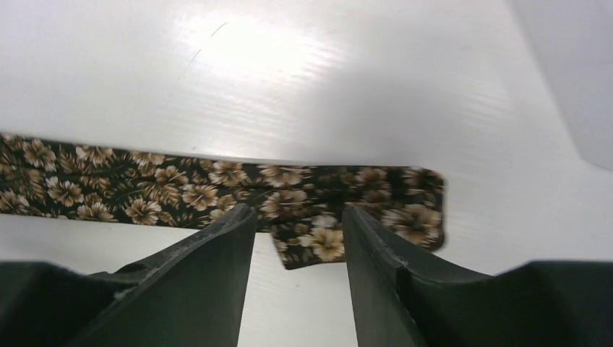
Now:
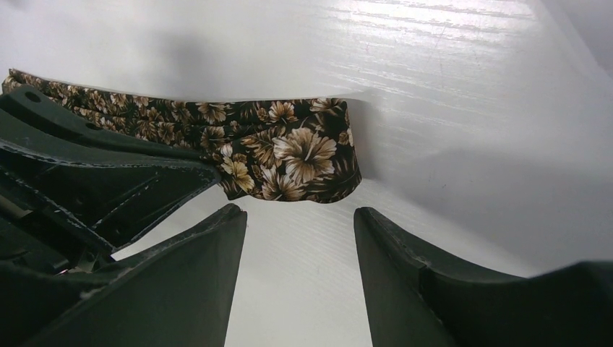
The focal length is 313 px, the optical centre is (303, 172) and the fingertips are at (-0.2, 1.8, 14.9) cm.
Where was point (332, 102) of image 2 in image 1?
[426, 173]
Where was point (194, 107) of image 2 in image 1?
[253, 169]
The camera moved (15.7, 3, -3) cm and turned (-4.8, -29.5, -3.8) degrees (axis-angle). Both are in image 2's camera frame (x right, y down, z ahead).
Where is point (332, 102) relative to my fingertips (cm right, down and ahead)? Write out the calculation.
In image 1: (426, 173)
Lens distortion: small
With the camera's turn undone = (426, 173) rotated by (4.8, 29.5, 3.8) degrees = (690, 160)
Shift in x = 690 - 332 = 358 px
Pixels from centre = 690 - 303 = 387 px
Depth = (focal length * move right - pixels from centre * move ahead) / shift = (313 * 15.7 - 387 * (-3)) / 358 = (4914.1 - (-1161)) / 358 = 6075.1 / 358 = 17.0 cm
Right of the camera = (x - centre x) * depth / focal length = (332 - 303) * 17.0 / 313 = 1.6 cm
Down from the camera = (y - centre y) * depth / focal length = (102 - 172) * 17.0 / 313 = -3.8 cm
Offset = (right, down, depth) - fingertips = (1.6, -3.8, 17.0) - (-0.2, 1.8, 14.9) = (1.8, -5.6, 2.1) cm
Would the fingertips close on that exact spot? no
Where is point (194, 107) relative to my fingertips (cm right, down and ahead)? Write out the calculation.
In image 1: (253, 169)
Lens distortion: small
With the camera's turn undone = (253, 169) rotated by (4.8, 29.5, 3.8) degrees = (421, 143)
Shift in x = 421 - 194 = 227 px
Pixels from centre = 421 - 303 = 118 px
Depth = (focal length * move right - pixels from centre * move ahead) / shift = (313 * 15.7 - 118 * (-3)) / 227 = (4914.1 - (-354)) / 227 = 5268.1 / 227 = 23.2 cm
Right of the camera = (x - centre x) * depth / focal length = (194 - 303) * 23.2 / 313 = -8.1 cm
Down from the camera = (y - centre y) * depth / focal length = (107 - 172) * 23.2 / 313 = -4.8 cm
Offset = (right, down, depth) - fingertips = (-8.1, -4.8, 23.2) - (-0.2, 1.8, 14.9) = (-7.9, -6.6, 8.3) cm
Would the fingertips close on that exact spot? no
